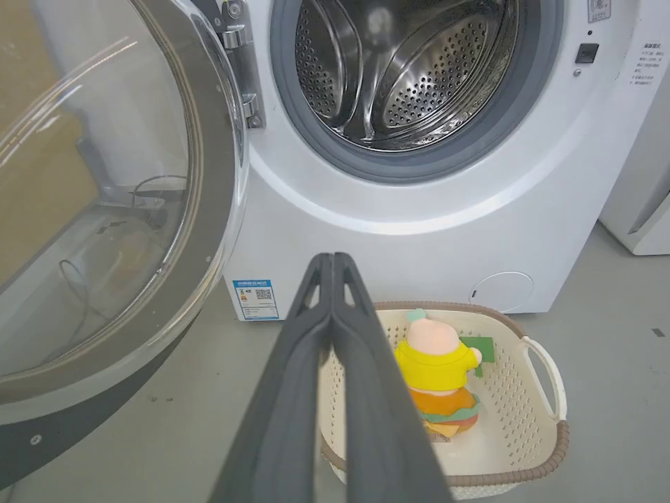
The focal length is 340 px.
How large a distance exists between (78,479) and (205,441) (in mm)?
189

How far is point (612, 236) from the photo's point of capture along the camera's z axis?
0.860m

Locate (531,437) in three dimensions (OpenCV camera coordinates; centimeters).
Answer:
(24.2, 23.0, 41.5)

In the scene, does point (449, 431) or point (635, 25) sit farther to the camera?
point (449, 431)

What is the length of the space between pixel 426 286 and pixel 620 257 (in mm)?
568

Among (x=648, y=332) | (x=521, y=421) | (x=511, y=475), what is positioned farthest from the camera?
(x=648, y=332)

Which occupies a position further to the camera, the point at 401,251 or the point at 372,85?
the point at 372,85

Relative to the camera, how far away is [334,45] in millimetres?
702

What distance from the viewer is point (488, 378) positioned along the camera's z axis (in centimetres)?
50.7

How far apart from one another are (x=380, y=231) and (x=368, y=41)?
1.452 feet

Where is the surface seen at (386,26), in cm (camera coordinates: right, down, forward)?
(10.5, -46.1, 67.7)

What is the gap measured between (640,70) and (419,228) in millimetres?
329

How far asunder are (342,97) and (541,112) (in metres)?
0.460

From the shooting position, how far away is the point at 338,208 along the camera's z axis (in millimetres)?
519

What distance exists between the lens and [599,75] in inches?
15.54

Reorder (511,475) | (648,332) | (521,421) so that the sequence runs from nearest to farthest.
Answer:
(511,475), (521,421), (648,332)

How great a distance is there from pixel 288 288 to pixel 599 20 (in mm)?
563

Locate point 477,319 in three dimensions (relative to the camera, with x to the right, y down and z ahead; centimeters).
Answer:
(21.3, 10.3, 51.4)

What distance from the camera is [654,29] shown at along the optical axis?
34.7cm

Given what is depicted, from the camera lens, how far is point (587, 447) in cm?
49.0

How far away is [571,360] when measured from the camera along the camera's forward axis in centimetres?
60.2

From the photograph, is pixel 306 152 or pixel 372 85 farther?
pixel 372 85

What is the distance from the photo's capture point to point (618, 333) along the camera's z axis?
2.098 ft
